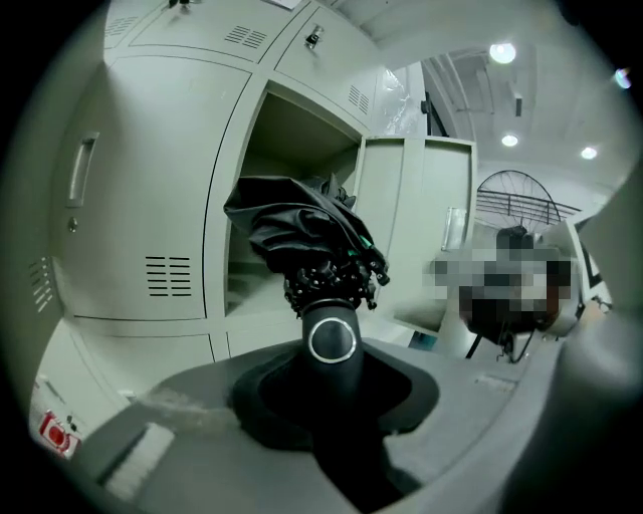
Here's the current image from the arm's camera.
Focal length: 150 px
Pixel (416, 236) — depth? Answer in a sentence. Measured from the camera, pixel (416, 236) is 27.6 cm away.
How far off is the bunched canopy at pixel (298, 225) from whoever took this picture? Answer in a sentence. Looking through the camera, the bunched canopy at pixel (298, 225) is about 8.7 cm away.
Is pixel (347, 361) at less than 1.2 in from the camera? No.
